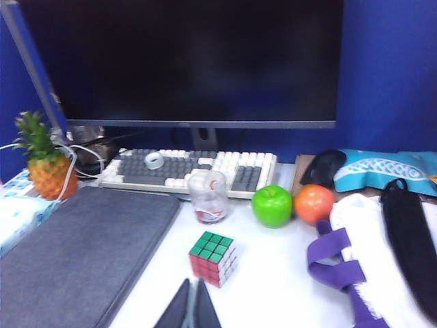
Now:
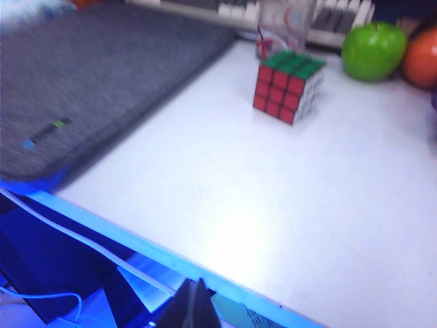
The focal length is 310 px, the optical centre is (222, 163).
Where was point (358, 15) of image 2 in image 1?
[263, 167]
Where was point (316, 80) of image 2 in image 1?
[228, 254]
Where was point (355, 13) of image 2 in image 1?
[261, 166]
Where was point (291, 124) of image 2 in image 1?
[219, 287]
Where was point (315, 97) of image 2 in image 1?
[234, 258]
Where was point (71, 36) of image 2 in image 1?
[59, 239]
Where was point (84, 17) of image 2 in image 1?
[67, 213]
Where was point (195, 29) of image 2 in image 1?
[149, 205]
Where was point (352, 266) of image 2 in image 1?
out of view
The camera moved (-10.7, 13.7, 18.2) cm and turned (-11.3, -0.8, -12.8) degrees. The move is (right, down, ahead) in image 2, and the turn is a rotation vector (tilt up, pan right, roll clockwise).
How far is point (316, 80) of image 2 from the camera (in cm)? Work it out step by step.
In image 1: (228, 254)
Lens distortion: small
Without the rotation = (228, 254) rotated by (11.3, 0.8, 12.8) degrees = (219, 191)
Shift in y = 191 − 80 = 111 px
Pixels from centre = 191 − 163 = 28 px
Depth = (focal length × move down − pixels from centre × move ahead) ÷ shift = (310 × 13.7 − 28 × 18.2) ÷ 111 = (4247 − 509.6) ÷ 111 = 3737.4 ÷ 111 = 33.7 cm
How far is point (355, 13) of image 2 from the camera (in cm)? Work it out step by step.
In image 1: (261, 166)
Lens distortion: small
Without the rotation = (261, 166) rotated by (11.3, 0.8, 12.8) degrees = (271, 114)
Shift in y = 114 − 13 = 101 px
Pixels from centre = 114 − 163 = -49 px
Depth = (focal length × move down − pixels from centre × move ahead) ÷ shift = (310 × 13.7 − (-49) × 18.2) ÷ 101 = (4247 − (-891.8)) ÷ 101 = 5138.8 ÷ 101 = 50.9 cm
